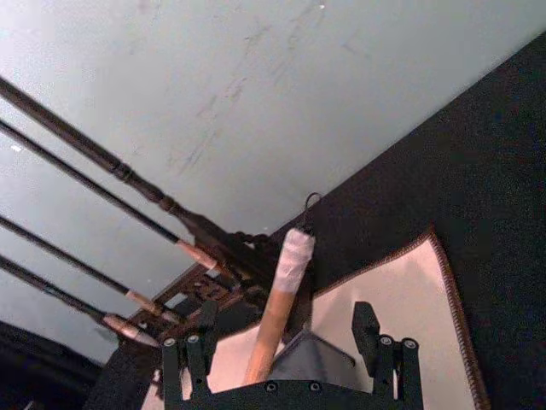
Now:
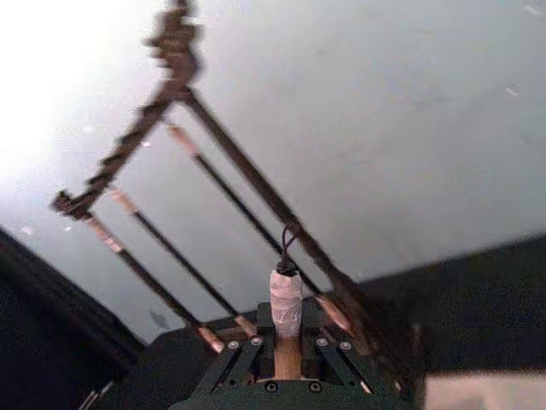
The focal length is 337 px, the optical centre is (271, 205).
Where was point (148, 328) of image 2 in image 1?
[101, 347]
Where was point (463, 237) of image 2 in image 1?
[337, 164]
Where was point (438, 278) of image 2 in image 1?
[324, 210]
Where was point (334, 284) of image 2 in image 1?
[189, 226]
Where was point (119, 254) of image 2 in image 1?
out of view
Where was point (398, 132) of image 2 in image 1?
[242, 75]
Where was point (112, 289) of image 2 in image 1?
[49, 318]
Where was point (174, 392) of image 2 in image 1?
[124, 399]
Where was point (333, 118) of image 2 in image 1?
[180, 75]
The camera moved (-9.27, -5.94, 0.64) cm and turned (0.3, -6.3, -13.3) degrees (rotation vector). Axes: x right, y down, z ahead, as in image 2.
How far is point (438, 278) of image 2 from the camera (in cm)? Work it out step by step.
Same point in image 1: (324, 210)
Lens distortion: small
Without the rotation = (324, 210) rotated by (-0.3, 6.3, 13.3) degrees = (360, 229)
Shift in x = 360 - 438 = -78 px
Pixels from centre = 360 - 271 = 89 px
Depth = (focal length * move right - pixels from centre * move ahead) / shift = (337 * (-9.27) - 89 * 0.64) / (-78) = (-3123.99 - 56.96) / (-78) = -3180.95 / (-78) = 40.8 cm
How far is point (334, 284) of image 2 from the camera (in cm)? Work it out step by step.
Same point in image 1: (189, 226)
Lens distortion: small
Without the rotation = (189, 226) rotated by (-0.3, 6.3, 13.3) degrees = (224, 212)
Shift in x = 224 - 334 = -110 px
Pixels from centre = 224 - 271 = -47 px
Depth = (focal length * move right - pixels from centre * move ahead) / shift = (337 * (-9.27) - (-47) * 0.64) / (-110) = (-3123.99 - (-30.08)) / (-110) = -3093.91 / (-110) = 28.1 cm
